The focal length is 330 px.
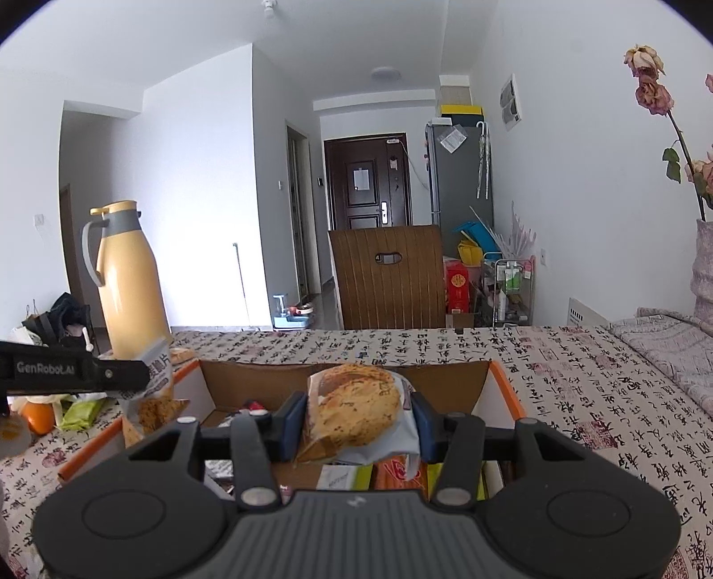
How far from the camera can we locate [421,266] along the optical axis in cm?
113.0

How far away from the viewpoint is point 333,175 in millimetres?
4503

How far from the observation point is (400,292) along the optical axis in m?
1.132

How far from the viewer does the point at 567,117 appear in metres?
1.041

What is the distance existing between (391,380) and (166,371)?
16.3 centimetres

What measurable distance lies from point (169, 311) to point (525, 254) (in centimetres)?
321.9

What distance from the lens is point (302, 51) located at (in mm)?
2408

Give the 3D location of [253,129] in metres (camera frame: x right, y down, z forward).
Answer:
(-0.878, -1.619, 2.362)

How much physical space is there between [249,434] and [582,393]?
1.337 ft

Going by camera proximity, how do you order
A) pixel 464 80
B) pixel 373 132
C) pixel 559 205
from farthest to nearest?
pixel 373 132 > pixel 464 80 > pixel 559 205

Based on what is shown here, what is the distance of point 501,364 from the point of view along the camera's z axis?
44.4cm

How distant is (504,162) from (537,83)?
3.097 feet

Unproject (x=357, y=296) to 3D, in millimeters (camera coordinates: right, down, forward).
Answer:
(-1, -83, 1120)

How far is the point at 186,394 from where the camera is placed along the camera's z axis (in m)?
0.325

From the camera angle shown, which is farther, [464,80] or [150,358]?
[464,80]

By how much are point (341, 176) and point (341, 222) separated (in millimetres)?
696

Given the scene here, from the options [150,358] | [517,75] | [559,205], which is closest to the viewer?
[150,358]

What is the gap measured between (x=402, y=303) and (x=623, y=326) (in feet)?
2.447

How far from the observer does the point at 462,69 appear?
8.574 ft

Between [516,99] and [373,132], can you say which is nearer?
[516,99]

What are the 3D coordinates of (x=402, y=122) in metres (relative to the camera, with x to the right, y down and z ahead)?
(0.629, -2.798, 4.034)

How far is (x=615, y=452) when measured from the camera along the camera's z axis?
22.9cm

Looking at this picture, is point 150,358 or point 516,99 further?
point 516,99
